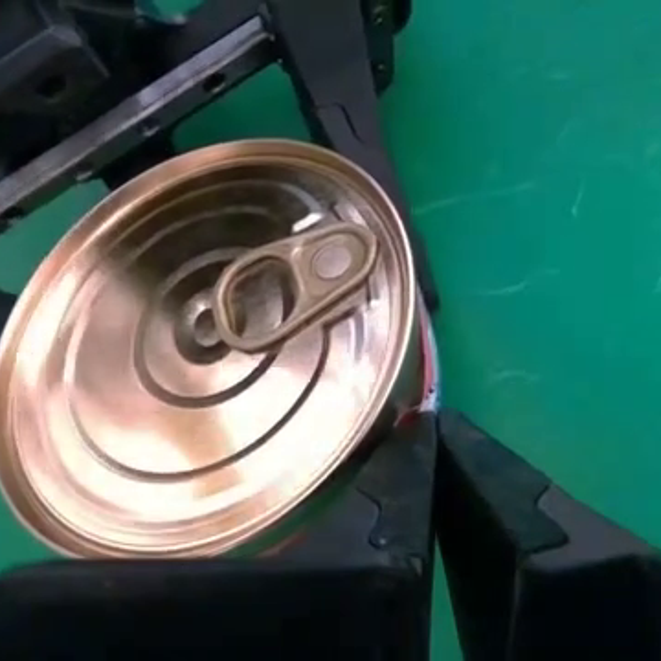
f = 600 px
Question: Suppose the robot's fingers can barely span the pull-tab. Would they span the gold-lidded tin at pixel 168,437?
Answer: no

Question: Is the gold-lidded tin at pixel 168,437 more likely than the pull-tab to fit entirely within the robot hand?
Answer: no

